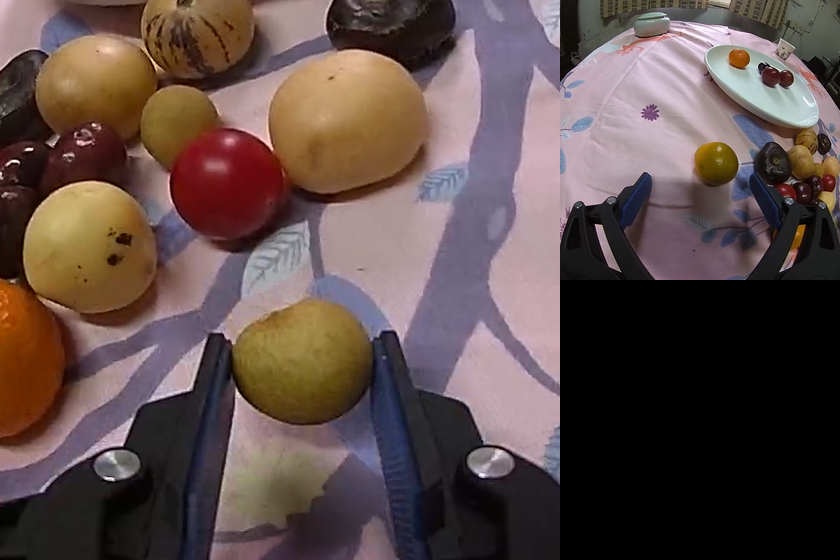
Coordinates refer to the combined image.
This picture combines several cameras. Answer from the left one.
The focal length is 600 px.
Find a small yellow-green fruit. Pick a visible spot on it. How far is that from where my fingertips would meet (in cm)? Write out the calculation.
Where the fingertips would meet: at (311, 365), depth ≈ 12.9 cm
Small yellow-green fruit: at (302, 364), depth ≈ 10.6 cm
Ahead = object depth − fingertip depth = 10.6 − 12.9 = -2.3 cm
Right of the fingertips ≈ -0.2 cm
Down from the fingertips ≈ -0.7 cm
Straight-line distance = √(ahead² + right² + down²) = √((-2.3)² + (-0.2)² + (-0.7)²) = 2.4 cm
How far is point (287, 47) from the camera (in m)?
0.22
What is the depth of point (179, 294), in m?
0.17
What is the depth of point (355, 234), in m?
0.17
